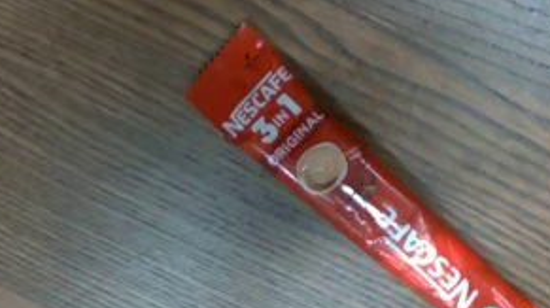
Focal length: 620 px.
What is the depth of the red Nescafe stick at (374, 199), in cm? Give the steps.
Physical span ≈ 2.6 cm
Edges: (343, 232), (396, 178)
Apparent span = √((396 - 343)² + (232 - 178)²) = 76 px
Depth = focal length · physical span / apparent span = 620 · 2.6 / 76 = 21.2 cm
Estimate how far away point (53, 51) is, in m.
0.219
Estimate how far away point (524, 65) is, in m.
0.206
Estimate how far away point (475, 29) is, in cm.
20.4
